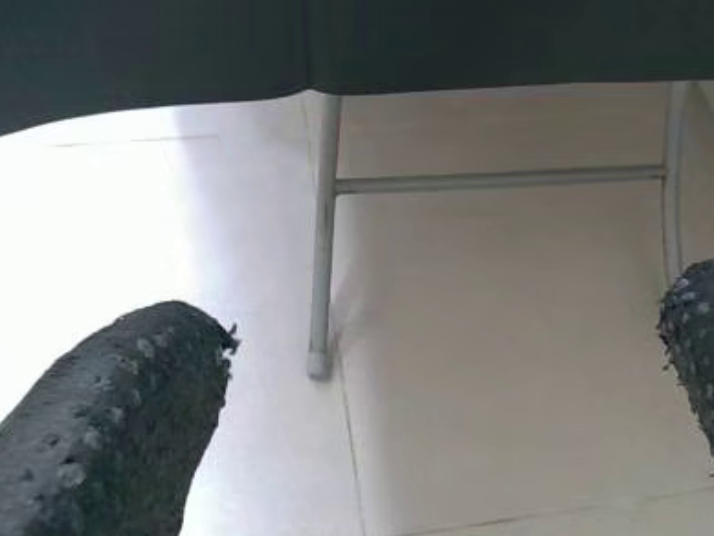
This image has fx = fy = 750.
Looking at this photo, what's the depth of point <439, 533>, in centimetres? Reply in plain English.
The distance from the camera to point <439, 533> is 82.3 centimetres.
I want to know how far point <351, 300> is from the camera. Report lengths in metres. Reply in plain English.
The distance from the camera to point <351, 300> is 0.952 metres.
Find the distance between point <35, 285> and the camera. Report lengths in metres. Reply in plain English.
The z-distance from the camera to point <35, 285> is 0.942 metres.
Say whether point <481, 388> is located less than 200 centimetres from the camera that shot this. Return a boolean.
True
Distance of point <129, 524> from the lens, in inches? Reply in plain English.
Seen from the camera, point <129, 524> lies at a depth of 2.8 inches.
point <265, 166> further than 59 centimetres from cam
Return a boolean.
True
